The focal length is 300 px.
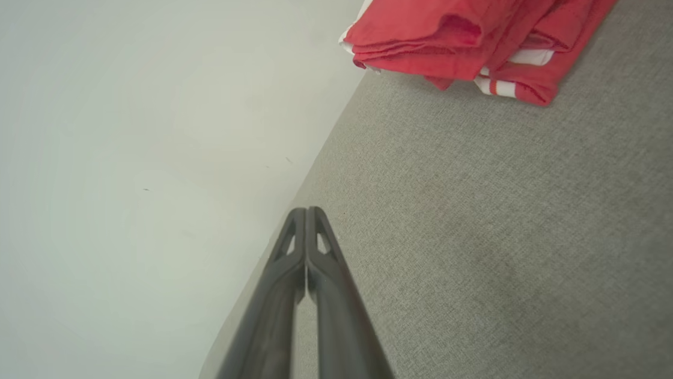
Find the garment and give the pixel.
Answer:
(473,23)

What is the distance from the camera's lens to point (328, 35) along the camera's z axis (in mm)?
542

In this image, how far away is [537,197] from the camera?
0.535ft

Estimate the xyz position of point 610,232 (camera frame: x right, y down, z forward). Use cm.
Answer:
(12.1, 1.9, 13.1)

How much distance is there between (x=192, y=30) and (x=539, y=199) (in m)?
0.564

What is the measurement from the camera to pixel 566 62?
159 mm

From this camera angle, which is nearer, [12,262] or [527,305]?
[527,305]

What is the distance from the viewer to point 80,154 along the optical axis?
0.507m

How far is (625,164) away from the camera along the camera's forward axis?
136mm

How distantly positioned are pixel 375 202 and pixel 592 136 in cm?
17.1

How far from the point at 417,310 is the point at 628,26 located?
0.197m

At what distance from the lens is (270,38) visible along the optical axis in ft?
1.730

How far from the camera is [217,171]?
23.46 inches

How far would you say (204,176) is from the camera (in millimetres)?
595

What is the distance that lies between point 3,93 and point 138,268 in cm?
39.4

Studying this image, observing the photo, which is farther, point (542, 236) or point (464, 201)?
point (464, 201)

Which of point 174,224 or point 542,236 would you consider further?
point 174,224

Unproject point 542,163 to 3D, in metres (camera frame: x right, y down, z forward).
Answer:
(0.114, -0.014, 0.168)
